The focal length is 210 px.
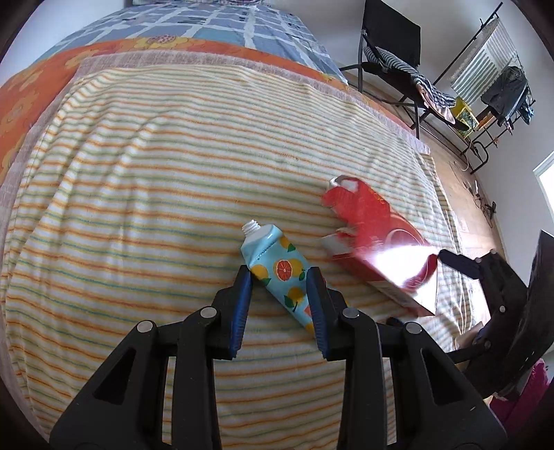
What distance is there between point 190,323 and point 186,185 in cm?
9.5

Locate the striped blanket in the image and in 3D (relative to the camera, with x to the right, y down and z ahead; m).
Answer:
(155,172), at (-0.084, -0.032, 0.128)

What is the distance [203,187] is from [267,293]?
8.2 centimetres

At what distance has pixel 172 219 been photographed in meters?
0.121

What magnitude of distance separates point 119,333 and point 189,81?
0.233 metres

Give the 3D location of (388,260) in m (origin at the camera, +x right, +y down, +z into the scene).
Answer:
(0.080, 0.030, 0.138)

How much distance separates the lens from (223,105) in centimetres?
17.9

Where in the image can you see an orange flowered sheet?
(20,97)

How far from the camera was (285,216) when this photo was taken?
15.3 cm

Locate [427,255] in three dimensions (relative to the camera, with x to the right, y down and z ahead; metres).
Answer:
(0.141, 0.035, 0.163)

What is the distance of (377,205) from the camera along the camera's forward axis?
155 mm

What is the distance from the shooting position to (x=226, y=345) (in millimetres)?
63

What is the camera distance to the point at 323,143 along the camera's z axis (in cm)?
20.9

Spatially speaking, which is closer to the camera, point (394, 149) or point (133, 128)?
point (133, 128)

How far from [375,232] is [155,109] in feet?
0.683

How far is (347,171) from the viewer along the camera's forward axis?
0.205m

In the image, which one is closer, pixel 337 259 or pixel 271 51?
pixel 337 259

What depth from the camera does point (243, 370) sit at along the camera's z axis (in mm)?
99

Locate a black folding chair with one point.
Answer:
(391, 41)

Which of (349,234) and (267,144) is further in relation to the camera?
(267,144)

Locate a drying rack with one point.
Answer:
(491, 80)

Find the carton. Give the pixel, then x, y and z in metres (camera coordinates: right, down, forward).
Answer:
(374,242), at (0.067, 0.017, 0.138)

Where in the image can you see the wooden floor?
(464, 193)
